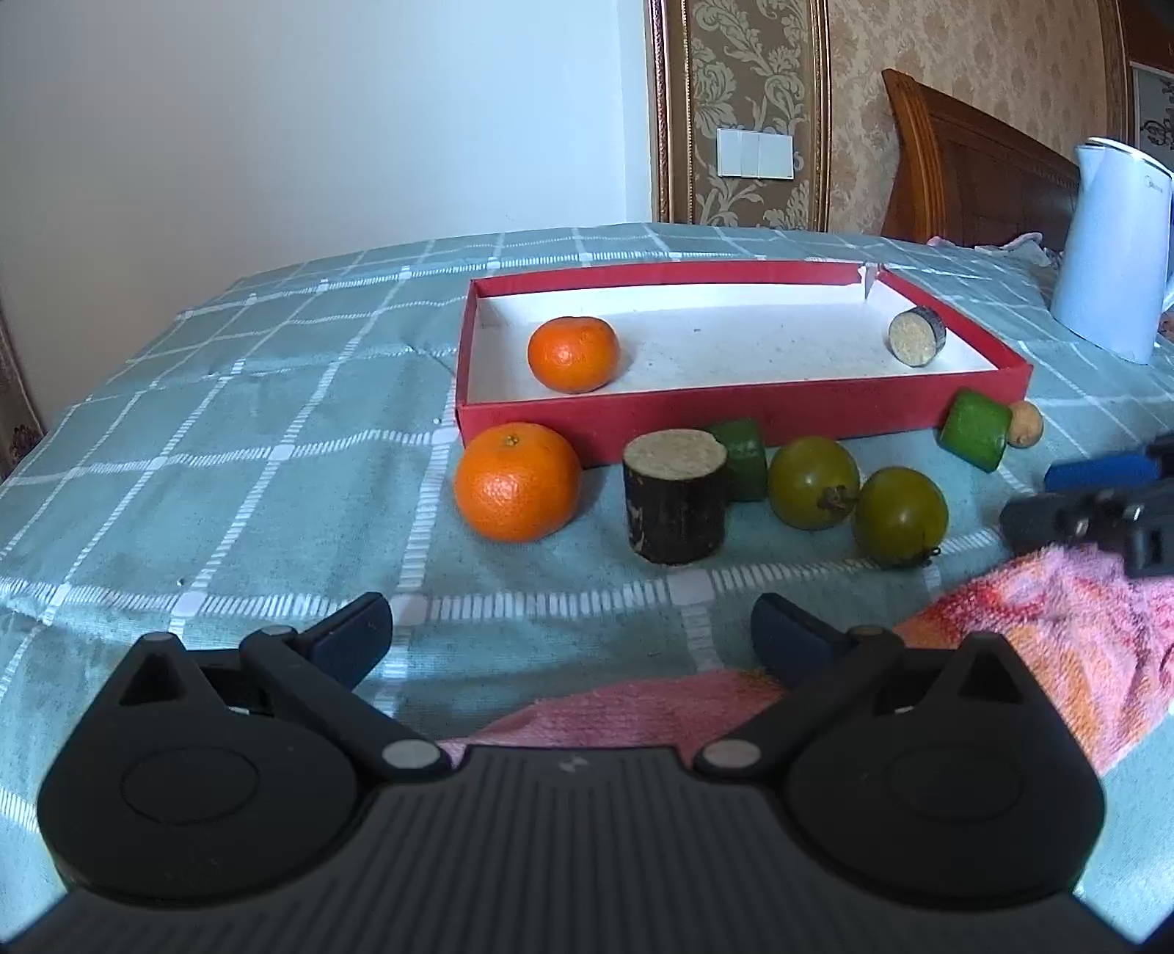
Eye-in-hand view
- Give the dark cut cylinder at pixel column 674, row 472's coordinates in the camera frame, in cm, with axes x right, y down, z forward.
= (3.1, 0.2, 16.5)
